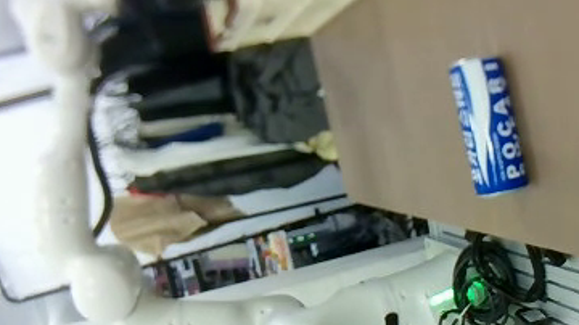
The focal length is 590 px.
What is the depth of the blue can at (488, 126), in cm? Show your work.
Actual size ≈ 13.1 cm
Edge pixels: (474, 59), (503, 194)
Apparent size = sqrt((503 - 474)^2 + (194 - 59)^2) = 138 px
Distance from the camera = focal length * actual size / apparent size = 590 * 13.1 / 138 = 56.0 cm
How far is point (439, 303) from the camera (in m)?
1.008
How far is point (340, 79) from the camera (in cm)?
106.2
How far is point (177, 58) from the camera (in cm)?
182.4
